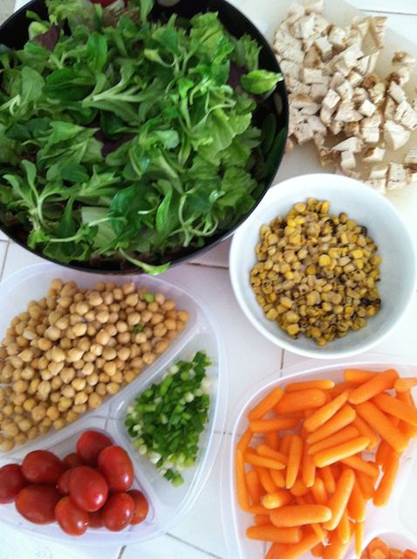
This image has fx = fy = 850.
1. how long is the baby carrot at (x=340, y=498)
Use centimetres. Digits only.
4.9
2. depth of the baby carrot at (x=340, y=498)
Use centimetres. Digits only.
65.3
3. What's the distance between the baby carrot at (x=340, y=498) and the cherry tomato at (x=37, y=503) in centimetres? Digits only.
23.4
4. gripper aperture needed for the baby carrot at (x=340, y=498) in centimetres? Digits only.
1.3
